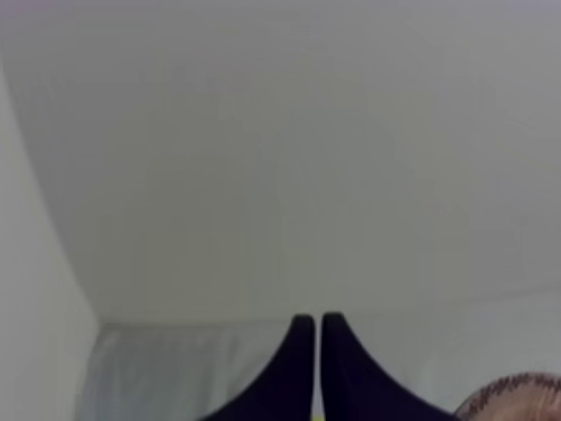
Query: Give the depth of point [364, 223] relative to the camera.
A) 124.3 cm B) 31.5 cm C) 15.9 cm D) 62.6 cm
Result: D) 62.6 cm
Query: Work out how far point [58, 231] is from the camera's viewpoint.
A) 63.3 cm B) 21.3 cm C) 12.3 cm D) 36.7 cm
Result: A) 63.3 cm
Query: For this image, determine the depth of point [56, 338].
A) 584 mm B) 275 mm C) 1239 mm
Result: A) 584 mm
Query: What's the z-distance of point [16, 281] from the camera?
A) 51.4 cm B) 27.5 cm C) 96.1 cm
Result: A) 51.4 cm
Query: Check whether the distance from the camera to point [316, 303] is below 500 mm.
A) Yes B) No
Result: B) No
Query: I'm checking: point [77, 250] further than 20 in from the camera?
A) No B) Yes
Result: B) Yes
